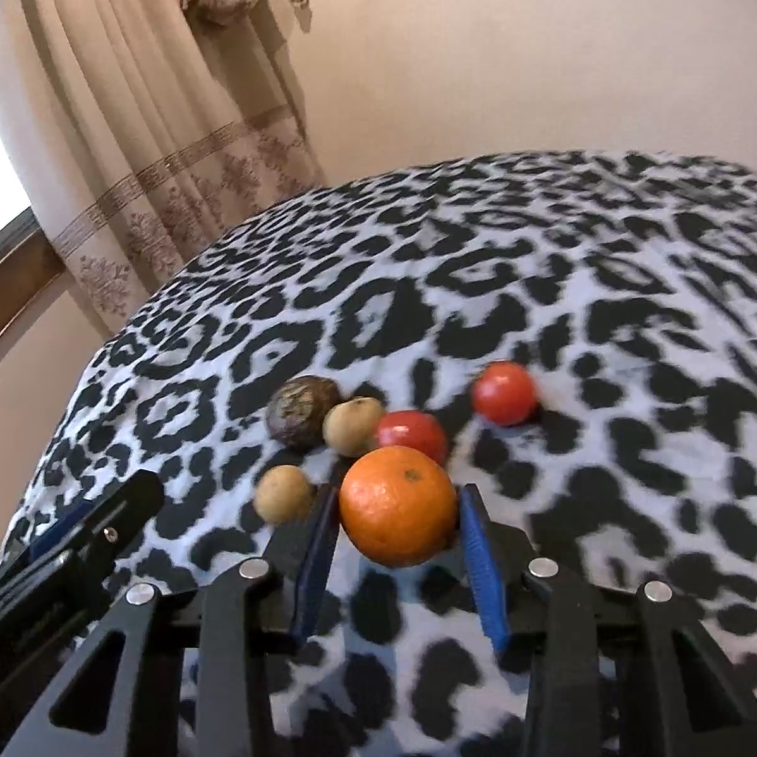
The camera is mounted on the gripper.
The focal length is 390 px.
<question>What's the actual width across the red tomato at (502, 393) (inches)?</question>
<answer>approximately 1.0 in</answer>
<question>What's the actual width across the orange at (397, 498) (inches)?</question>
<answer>approximately 1.4 in</answer>
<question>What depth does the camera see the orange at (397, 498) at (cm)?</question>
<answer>approximately 10.7 cm</answer>
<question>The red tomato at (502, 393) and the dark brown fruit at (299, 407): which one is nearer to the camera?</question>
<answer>the red tomato</answer>
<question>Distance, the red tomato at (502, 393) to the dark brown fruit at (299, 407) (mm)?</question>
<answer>approximately 94 mm</answer>
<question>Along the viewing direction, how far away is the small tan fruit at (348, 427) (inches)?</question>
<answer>approximately 6.5 in</answer>
